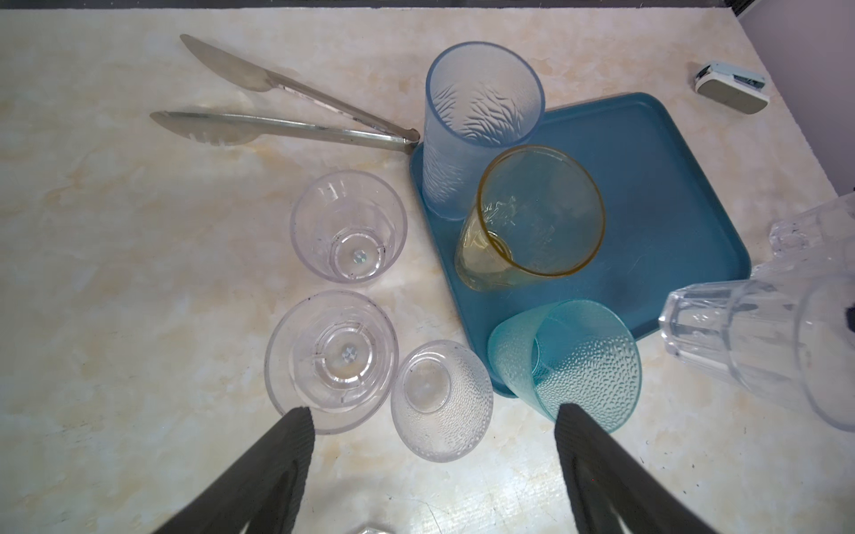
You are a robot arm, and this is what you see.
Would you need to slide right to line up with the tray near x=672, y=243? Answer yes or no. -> yes
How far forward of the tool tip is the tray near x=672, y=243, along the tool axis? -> I'd say 27.5 cm.
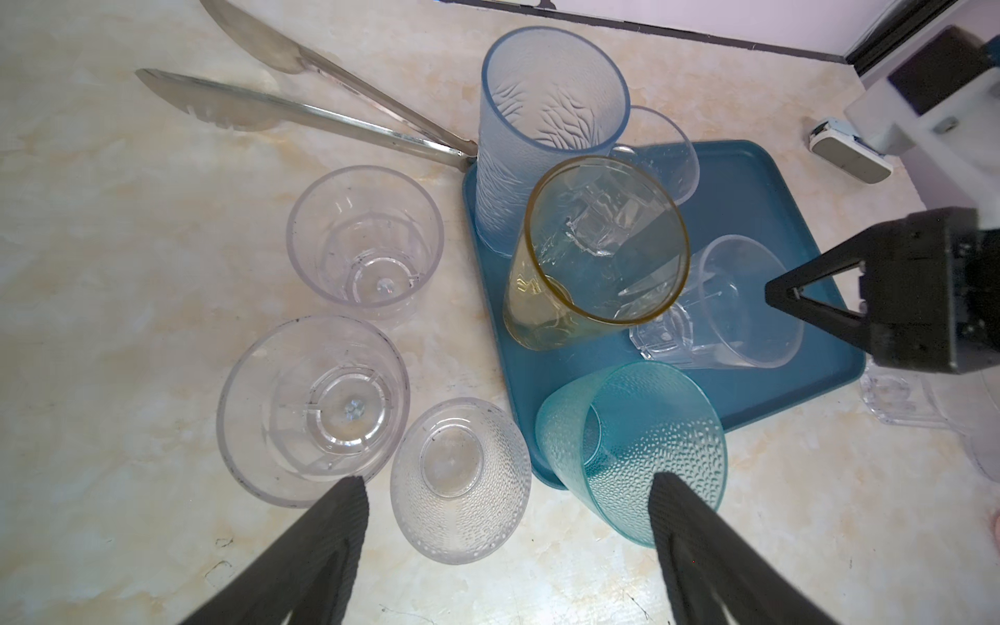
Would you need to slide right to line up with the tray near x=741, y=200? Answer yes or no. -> yes
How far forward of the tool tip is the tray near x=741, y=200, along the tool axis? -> I'd say 34.0 cm.
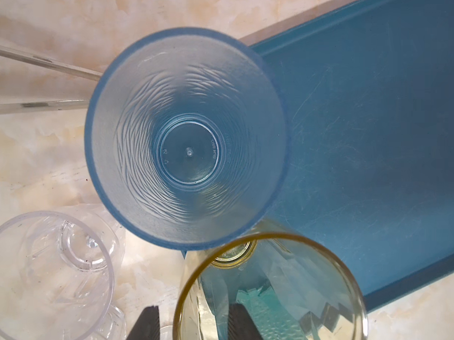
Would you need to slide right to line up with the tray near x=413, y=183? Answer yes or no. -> yes
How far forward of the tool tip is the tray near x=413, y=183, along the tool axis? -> I'd say 16.3 cm.
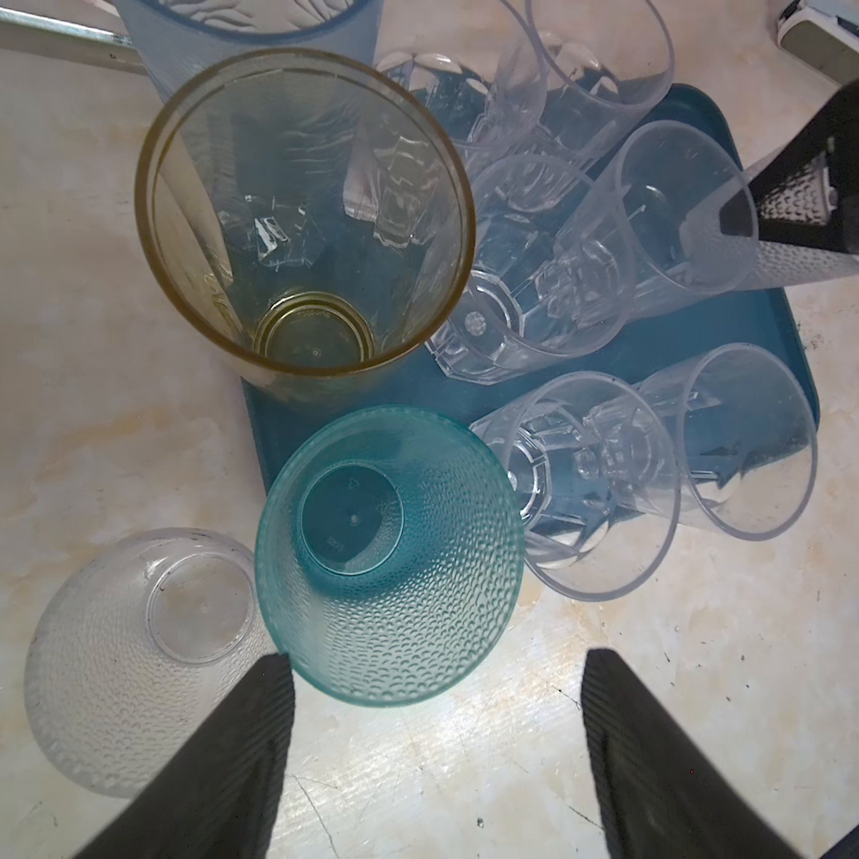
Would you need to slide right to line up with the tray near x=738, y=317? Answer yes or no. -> yes
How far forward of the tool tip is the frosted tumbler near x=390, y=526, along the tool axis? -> I'd say 13.3 cm.
